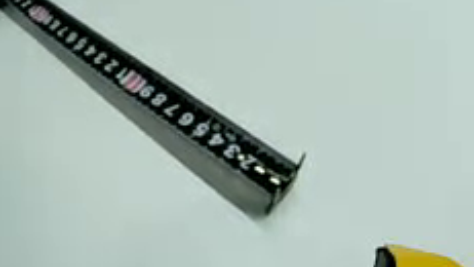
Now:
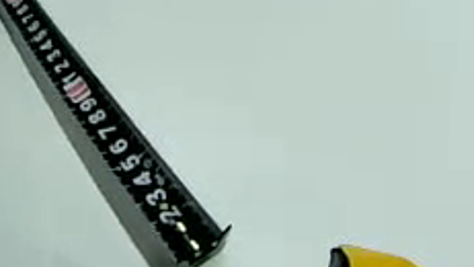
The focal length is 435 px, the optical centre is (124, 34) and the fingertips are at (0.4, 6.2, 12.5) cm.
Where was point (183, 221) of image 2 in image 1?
[261, 165]
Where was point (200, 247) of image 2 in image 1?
[280, 182]
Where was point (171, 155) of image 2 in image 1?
[228, 121]
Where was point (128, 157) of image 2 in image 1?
[197, 125]
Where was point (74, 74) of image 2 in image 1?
[126, 70]
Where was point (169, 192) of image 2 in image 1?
[242, 145]
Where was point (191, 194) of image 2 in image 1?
[262, 141]
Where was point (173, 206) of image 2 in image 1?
[248, 155]
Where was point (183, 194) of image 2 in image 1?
[255, 143]
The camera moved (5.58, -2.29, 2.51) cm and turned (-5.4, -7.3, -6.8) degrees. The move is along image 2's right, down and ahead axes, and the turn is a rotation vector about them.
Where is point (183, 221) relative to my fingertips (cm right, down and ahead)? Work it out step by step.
Match in image 1: (261, 165)
Lens distortion: noticeable, but triangulation still works here
Corrected for the turn = (261, 165) rotated by (5.4, 7.3, 6.8) degrees = (305, 145)
Disparity in x = 305 - 183 = 122 px
Pixels from centre = 305 - 124 = 181 px
Depth = (focal length × move right - pixels from centre × move ahead) / disparity = (435 × 5.58 - 181 × 2.51) / 122 = (2427.3 - 454.31) / 122 = 1972.99 / 122 = 16.2 cm
Right of the camera ≈ 2.4 cm
Down from the camera ≈ 7.5 cm
From the fingertips = (right, down, depth) - fingertips = (2.4, 7.5, 16.2) - (0.4, 6.2, 12.5) = (2.0, 1.3, 3.7) cm
If I closed now, would that point be between the fingertips? no
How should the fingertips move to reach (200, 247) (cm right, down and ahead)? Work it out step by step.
Match in image 1: (280, 182)
Lens distortion: noticeable, but triangulation still works here
Corrected for the turn = (280, 182) rotated by (5.4, 7.3, 6.8) degrees = (323, 165)
Disparity in x = 323 - 200 = 123 px
Pixels from centre = 323 - 124 = 199 px
Depth = (focal length × move right - pixels from centre × move ahead) / disparity = (435 × 5.58 - 199 × 2.51) / 123 = (2427.3 - 499.49) / 123 = 1927.81 / 123 = 15.7 cm
Right of the camera ≈ 3.0 cm
Down from the camera ≈ 8.5 cm
From the fingertips = (right, down, depth) - fingertips = (3.0, 8.5, 15.7) - (0.4, 6.2, 12.5) = (2.6, 2.3, 3.2) cm
If I closed now, would that point be between the fingertips? no
